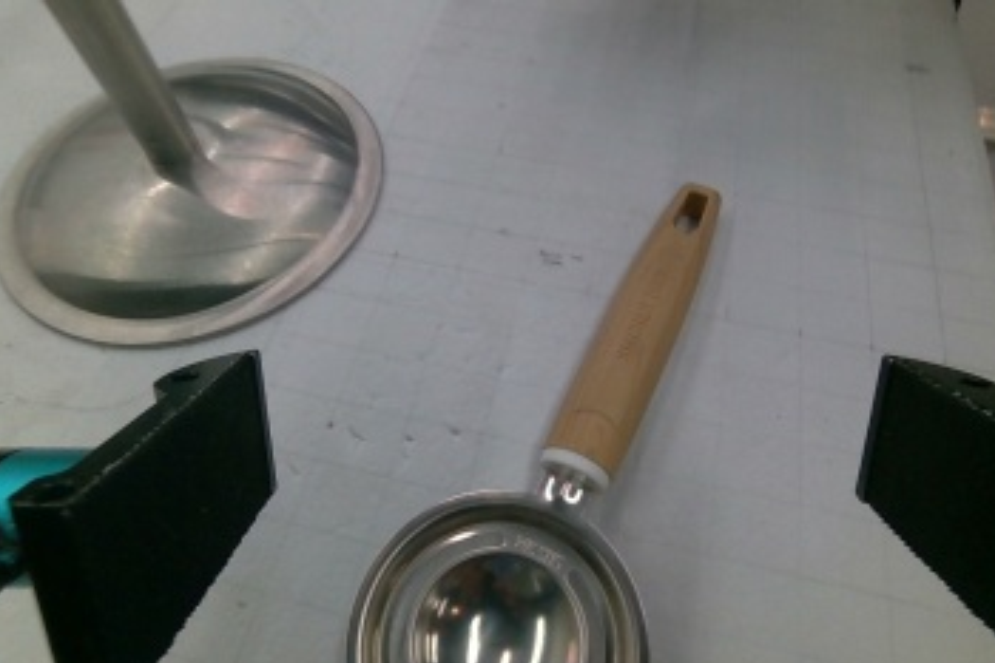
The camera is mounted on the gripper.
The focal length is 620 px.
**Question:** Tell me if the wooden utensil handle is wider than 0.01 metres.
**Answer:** Yes

